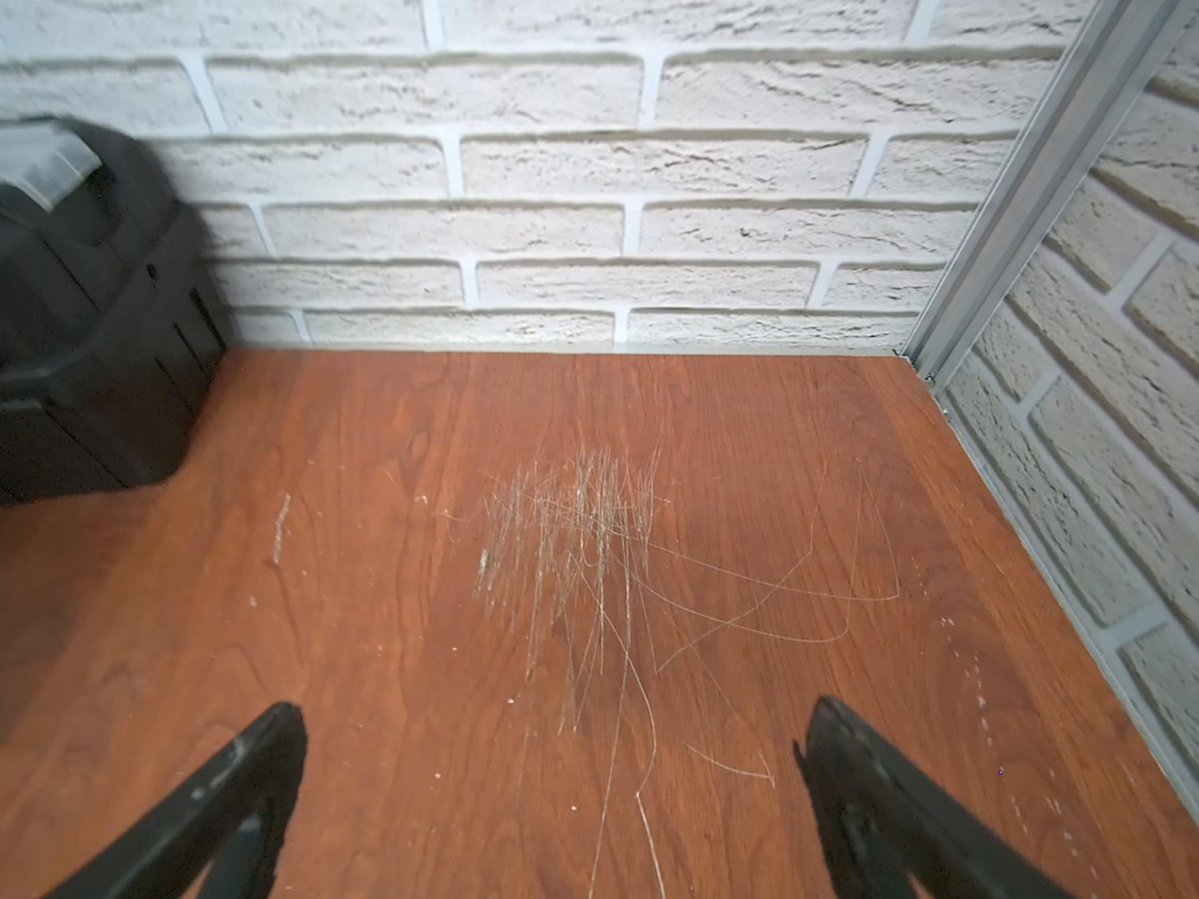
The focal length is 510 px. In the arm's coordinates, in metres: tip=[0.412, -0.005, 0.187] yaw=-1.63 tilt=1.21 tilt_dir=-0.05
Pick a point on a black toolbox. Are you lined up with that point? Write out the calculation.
Black toolbox: at (43, 317)
Going straight down, the gripper lands at: (568, 852)
Offset right in the picture ~ -0.280 m
Offset up in the picture ~ 0.202 m
Picture right, in the arm's axes = (cos(yaw), sin(yaw)) = (cos(-1.63), sin(-1.63)) = (-0.059, -0.998)
Picture up, in the arm's axes = (-sin(yaw), cos(yaw)) = (0.998, -0.059)
Move = offset right * picture right + offset up * picture up = -0.280 * (-0.059, -0.998) + 0.202 * (0.998, -0.059) = (0.218, 0.268) m
New position = tip + move = (0.412, -0.005) + (0.218, 0.268) = (0.630, 0.263) m
Length of the move = sqrt(0.218**2 + 0.268**2) = 0.345 m
Lined up (within 0.02 m)? 0.345 >= 0.02, so no
